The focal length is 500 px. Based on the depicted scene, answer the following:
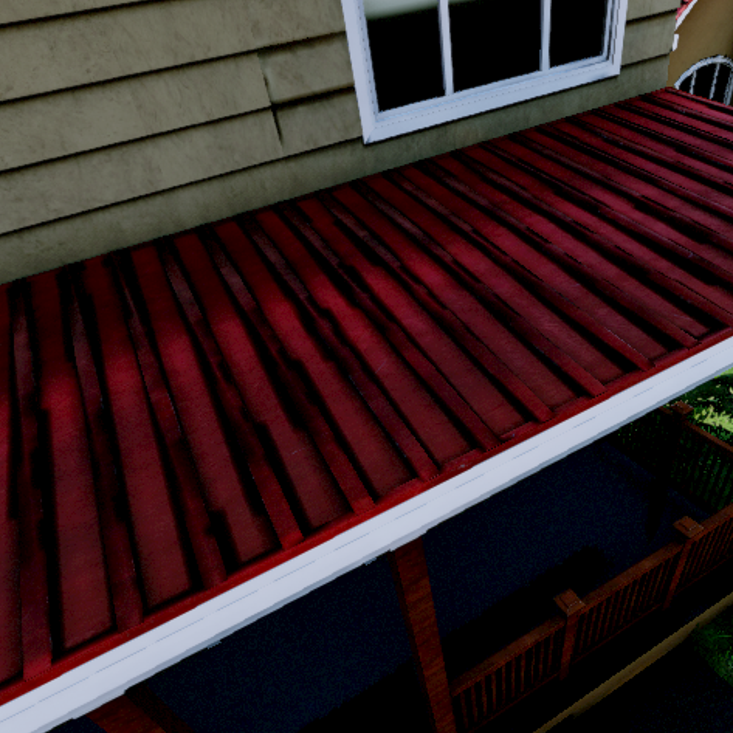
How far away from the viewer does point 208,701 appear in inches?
159

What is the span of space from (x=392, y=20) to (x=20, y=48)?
182 cm

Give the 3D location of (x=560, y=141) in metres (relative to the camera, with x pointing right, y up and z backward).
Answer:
(1.27, 1.45, -3.31)

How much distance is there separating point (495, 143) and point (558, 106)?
590mm

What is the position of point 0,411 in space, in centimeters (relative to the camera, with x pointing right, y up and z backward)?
(-142, -18, -197)

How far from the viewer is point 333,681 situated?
3981 millimetres

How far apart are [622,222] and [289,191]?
1832 mm

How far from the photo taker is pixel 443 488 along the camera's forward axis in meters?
1.61

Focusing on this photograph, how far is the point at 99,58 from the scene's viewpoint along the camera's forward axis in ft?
7.90

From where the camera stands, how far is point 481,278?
2332 mm

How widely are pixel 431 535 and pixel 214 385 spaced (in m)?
3.72

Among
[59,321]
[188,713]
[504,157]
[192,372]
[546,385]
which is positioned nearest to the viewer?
[546,385]

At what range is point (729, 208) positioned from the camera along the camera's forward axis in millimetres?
2589

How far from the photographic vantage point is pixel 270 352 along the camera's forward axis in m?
2.06

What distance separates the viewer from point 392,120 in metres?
3.09

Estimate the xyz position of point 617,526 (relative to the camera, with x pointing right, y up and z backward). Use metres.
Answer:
(2.48, -1.59, -4.70)

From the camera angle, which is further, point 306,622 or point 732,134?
point 306,622

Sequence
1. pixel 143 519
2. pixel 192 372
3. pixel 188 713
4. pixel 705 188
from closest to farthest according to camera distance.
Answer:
pixel 143 519
pixel 192 372
pixel 705 188
pixel 188 713

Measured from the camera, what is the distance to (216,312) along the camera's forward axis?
231 cm

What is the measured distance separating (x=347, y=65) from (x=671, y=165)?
76.4 inches

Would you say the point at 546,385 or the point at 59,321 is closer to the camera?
the point at 546,385

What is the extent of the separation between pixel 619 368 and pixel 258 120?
223 centimetres

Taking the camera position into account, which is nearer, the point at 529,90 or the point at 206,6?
the point at 206,6
